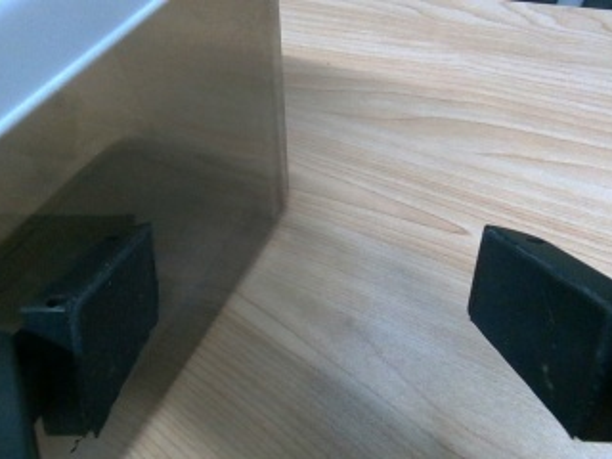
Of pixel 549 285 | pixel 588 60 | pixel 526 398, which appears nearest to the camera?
pixel 549 285

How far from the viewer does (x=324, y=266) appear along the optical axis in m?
0.173

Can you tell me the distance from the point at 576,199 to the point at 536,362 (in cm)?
12.7

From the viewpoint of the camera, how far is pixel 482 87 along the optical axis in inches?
9.11

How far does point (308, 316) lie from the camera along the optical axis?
0.526ft

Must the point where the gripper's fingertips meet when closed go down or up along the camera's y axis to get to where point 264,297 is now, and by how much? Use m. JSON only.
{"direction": "down", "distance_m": 0.021}

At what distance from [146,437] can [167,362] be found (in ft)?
0.086

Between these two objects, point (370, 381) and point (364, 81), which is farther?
point (364, 81)

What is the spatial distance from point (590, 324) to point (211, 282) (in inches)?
5.29

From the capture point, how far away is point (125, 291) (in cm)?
7.6

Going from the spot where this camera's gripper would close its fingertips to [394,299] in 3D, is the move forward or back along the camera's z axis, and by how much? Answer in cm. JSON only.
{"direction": "forward", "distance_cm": 4.9}

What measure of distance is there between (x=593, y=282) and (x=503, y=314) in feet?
0.066

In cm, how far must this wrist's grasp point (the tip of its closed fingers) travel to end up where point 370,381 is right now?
5.9

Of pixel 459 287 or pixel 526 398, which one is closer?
pixel 526 398

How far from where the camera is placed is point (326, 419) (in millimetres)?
138

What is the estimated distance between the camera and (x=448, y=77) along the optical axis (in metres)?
0.239

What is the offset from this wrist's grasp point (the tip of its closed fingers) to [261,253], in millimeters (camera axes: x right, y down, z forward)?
(-19, 4, 68)

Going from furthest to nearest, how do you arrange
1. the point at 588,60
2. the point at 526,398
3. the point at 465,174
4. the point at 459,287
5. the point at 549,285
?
the point at 588,60
the point at 465,174
the point at 459,287
the point at 526,398
the point at 549,285

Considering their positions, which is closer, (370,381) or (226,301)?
(370,381)

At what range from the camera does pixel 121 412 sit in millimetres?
145

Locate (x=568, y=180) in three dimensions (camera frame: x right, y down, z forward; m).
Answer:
(0.113, -0.021, 0.187)

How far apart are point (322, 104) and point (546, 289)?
18.3 centimetres

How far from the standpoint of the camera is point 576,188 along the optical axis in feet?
0.605

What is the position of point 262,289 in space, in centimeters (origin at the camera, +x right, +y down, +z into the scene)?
(-1.8, 2.5, 16.9)

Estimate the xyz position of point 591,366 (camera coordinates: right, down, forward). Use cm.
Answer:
(4.5, 2.2, 6.9)

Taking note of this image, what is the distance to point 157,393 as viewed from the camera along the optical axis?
0.147 meters

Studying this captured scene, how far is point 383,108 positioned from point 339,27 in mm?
93
